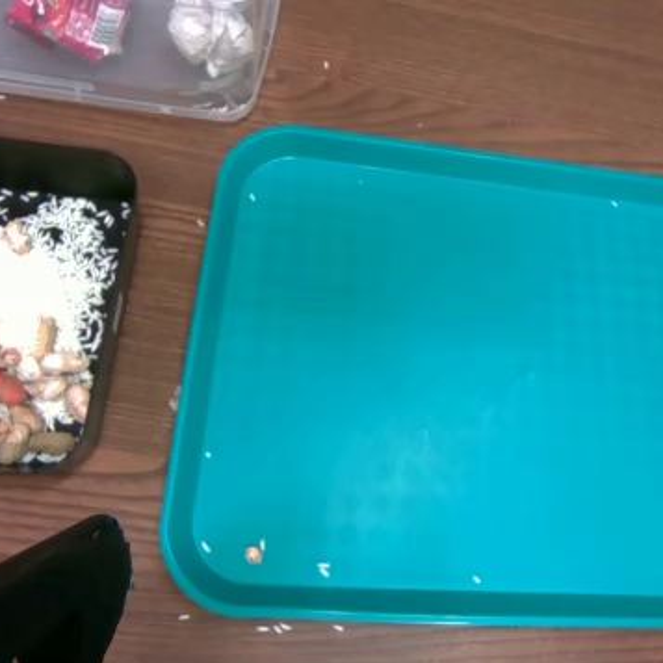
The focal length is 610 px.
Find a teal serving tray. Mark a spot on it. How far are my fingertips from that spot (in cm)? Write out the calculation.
Where the fingertips would meet: at (411, 549), depth ≈ 9.5 cm
Teal serving tray: at (500, 387), depth ≈ 38.7 cm
Ahead = object depth - fingertip depth = 38.7 - 9.5 = 29.2 cm
Right of the fingertips ≈ 5.4 cm
Down from the fingertips ≈ -0.1 cm
Total distance = sqrt(ahead^2 + right^2 + down^2) = sqrt(29.2^2 + 5.4^2 + (-0.1)^2) = 29.7 cm
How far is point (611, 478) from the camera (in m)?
0.381
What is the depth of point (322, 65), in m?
0.444
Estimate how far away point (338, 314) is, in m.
0.383
